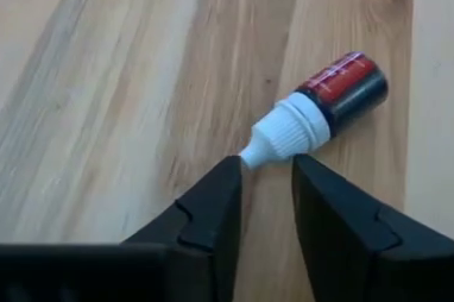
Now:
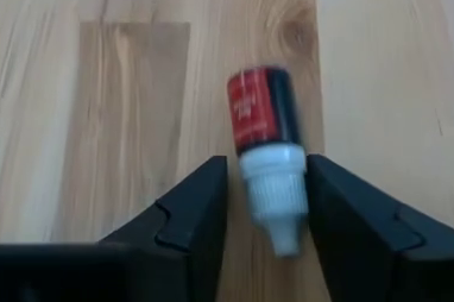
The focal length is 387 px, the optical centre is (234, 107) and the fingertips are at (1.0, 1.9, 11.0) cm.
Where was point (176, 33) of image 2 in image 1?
out of view
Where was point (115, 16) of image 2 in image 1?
out of view
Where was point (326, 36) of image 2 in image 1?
out of view
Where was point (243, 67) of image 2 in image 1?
[346, 4]
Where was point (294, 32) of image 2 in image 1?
out of view
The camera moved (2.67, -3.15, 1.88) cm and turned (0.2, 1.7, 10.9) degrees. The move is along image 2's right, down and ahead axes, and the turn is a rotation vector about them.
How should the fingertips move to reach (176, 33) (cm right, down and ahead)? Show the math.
Same point in image 1: out of view, so can't triangulate
Estimated depth ≈ 13.3 cm
Right of the camera = (x - centre x) · depth / focal length = (176 - 234) · 13.3 / 387 = -2.0 cm
Down from the camera = (y - centre y) · depth / focal length = (33 - 107) · 13.3 / 387 = -2.5 cm
Offset = (right, down, depth) - fingertips = (-2.0, -2.5, 13.3) - (1.0, 1.9, 11.0) = (-3.0, -4.4, 2.3) cm
Between the fingers? no
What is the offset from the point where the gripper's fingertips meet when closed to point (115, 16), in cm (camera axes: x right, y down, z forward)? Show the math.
Same point in image 1: out of view, so can't triangulate
Estimated depth ≈ 13.7 cm
Right of the camera = (x - centre x) · depth / focal length = (115 - 234) · 13.7 / 387 = -4.2 cm
Down from the camera = (y - centre y) · depth / focal length = (16 - 107) · 13.7 / 387 = -3.2 cm
Offset = (right, down, depth) - fingertips = (-4.2, -3.2, 13.7) - (1.0, 1.9, 11.0) = (-5.2, -5.1, 2.7) cm
Between the fingers? no
